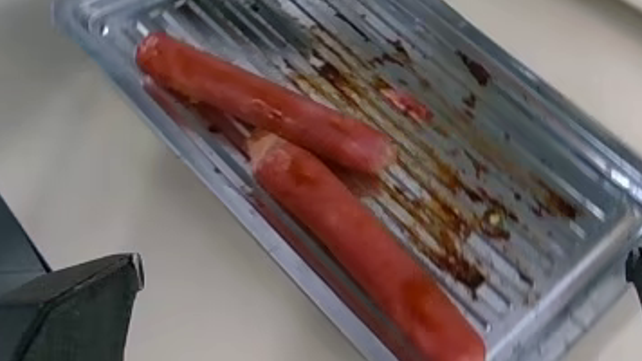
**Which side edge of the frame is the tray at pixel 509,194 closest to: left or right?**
Right.

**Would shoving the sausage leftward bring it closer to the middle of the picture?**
No.

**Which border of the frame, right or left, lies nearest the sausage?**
Left.

